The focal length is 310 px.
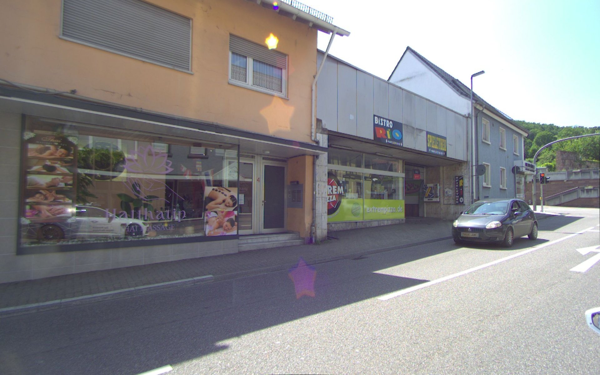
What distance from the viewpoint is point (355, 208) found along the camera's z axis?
531 inches

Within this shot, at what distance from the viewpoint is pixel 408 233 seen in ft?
38.5

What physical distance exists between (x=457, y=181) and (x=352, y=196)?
8.36 metres

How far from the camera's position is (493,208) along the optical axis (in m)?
11.8

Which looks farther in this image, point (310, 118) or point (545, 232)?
point (545, 232)

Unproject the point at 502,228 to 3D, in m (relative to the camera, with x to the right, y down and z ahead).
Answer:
(6.34, 1.18, 9.77)

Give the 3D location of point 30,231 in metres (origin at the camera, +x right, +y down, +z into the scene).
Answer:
(-6.35, 0.93, 7.19)

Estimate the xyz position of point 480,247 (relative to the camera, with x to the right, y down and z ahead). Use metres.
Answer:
(5.28, 1.64, 9.09)

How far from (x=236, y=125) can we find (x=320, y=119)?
10.4ft

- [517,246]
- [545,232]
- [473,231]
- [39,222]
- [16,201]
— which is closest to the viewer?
[16,201]

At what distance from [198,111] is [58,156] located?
3015mm

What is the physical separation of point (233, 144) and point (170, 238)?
307cm

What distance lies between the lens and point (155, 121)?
6010 millimetres

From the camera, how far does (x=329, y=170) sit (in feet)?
41.6

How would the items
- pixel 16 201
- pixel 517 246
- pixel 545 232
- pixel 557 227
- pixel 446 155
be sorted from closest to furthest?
pixel 16 201
pixel 517 246
pixel 545 232
pixel 557 227
pixel 446 155

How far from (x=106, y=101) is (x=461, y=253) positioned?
911cm

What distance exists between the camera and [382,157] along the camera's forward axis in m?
16.1

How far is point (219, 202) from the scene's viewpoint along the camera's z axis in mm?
7907

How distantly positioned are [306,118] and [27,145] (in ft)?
22.4

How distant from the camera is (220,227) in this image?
25.9 ft

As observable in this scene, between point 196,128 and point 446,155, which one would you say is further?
point 446,155

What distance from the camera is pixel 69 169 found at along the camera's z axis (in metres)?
6.01

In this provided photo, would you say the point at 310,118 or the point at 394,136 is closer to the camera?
the point at 310,118
